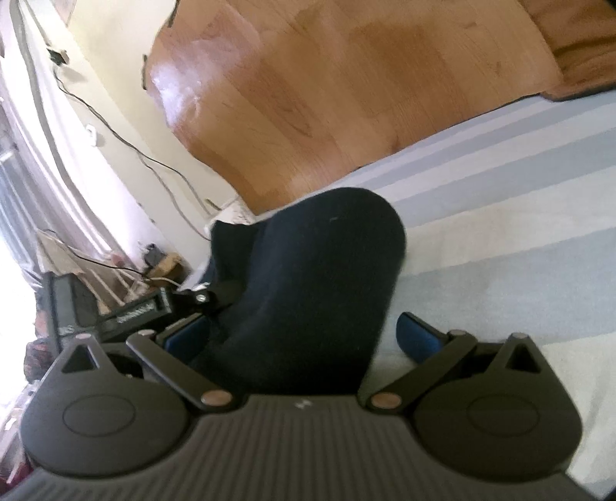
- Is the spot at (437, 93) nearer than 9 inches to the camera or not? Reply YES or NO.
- NO
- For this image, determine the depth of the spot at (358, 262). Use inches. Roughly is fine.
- 6 inches from the camera.
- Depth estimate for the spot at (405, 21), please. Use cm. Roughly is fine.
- 33 centimetres from the camera.
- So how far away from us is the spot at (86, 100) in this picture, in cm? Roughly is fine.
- Roughly 61 centimetres from the viewpoint.
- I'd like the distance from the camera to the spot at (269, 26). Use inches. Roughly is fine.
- Maybe 16 inches.
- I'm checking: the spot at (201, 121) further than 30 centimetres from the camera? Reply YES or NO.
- YES
